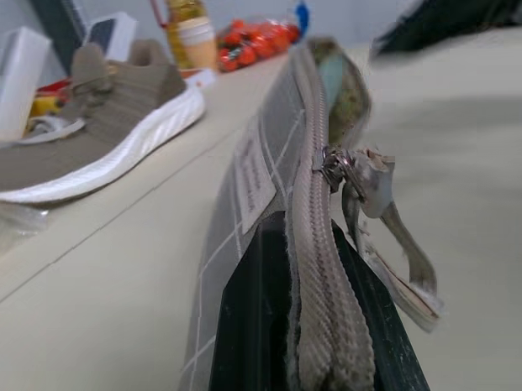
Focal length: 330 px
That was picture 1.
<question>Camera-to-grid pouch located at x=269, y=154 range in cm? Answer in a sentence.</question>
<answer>The depth is 12.3 centimeters.</answer>
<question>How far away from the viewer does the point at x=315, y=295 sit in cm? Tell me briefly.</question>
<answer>Depth: 5.8 centimeters.</answer>
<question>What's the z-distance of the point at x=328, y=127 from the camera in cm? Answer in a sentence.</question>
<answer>I'd estimate 9.4 centimeters.</answer>
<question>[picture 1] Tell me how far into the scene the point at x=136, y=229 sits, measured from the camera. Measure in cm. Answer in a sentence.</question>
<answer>It's about 24.9 centimeters away.</answer>
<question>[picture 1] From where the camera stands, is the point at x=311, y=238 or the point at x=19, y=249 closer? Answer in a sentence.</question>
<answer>It's the point at x=311, y=238.</answer>
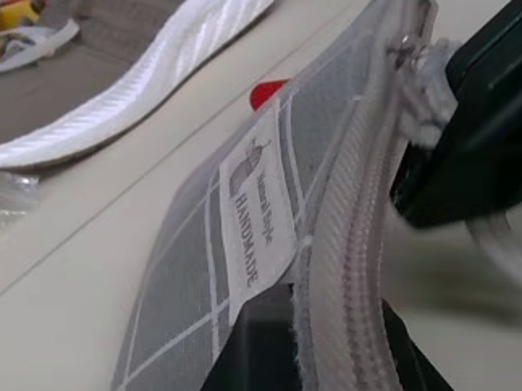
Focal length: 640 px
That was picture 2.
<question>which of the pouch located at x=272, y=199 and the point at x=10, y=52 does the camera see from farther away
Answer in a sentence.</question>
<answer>I think the point at x=10, y=52.</answer>
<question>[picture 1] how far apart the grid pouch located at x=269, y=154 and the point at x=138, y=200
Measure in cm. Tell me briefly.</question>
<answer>Looks like 20.2 centimeters.</answer>
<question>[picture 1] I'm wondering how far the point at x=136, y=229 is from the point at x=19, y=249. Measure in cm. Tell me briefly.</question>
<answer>Roughly 10.5 centimeters.</answer>
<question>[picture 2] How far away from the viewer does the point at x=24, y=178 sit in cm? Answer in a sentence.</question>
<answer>I'd estimate 35.9 centimeters.</answer>
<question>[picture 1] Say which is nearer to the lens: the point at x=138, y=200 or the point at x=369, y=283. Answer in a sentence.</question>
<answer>That's the point at x=369, y=283.</answer>
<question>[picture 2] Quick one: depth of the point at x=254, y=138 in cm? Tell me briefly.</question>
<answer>Estimated at 15.1 centimeters.</answer>
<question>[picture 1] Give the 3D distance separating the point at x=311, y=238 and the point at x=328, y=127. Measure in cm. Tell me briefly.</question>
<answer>Around 4.1 centimeters.</answer>
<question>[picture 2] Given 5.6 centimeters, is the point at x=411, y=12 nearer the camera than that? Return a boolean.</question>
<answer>false</answer>
